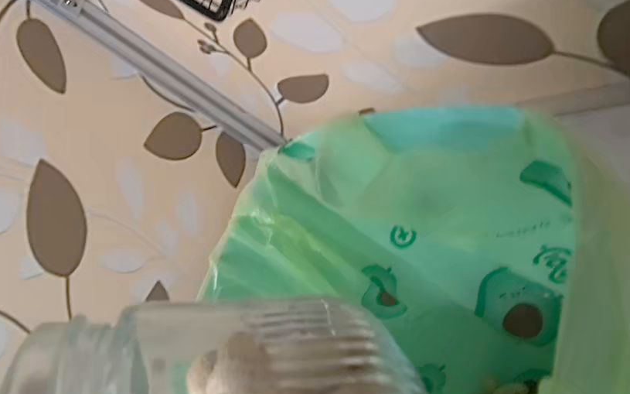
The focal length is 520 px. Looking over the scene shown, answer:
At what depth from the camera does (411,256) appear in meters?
0.35

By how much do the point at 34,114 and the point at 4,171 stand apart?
83 millimetres

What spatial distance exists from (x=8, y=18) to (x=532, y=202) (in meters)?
0.67

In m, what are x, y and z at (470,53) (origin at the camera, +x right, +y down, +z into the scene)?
(0.141, -0.126, 0.531)

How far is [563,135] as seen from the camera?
18.7cm

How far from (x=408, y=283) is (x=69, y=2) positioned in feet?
1.89

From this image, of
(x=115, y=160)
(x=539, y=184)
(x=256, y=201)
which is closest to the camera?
(x=539, y=184)

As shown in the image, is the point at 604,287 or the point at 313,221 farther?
the point at 313,221

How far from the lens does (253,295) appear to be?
0.32 meters

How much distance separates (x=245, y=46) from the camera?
650 millimetres

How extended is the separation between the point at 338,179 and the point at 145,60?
21.17 inches

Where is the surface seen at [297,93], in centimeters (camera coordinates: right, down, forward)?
(-2.9, -12.9, 70.6)

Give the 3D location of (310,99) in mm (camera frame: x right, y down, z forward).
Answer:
(-12, -121, 711)

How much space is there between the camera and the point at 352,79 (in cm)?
63.3

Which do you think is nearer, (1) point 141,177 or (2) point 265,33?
(2) point 265,33

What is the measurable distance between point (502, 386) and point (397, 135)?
0.828 ft

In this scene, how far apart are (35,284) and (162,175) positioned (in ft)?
0.77

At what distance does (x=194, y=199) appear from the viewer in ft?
2.62

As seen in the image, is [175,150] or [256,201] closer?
[256,201]

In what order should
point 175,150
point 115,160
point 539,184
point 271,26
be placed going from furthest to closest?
point 175,150, point 115,160, point 271,26, point 539,184

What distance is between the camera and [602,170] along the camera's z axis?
17.6 cm

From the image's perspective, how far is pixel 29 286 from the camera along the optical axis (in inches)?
25.50

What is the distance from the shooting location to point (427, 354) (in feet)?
1.30
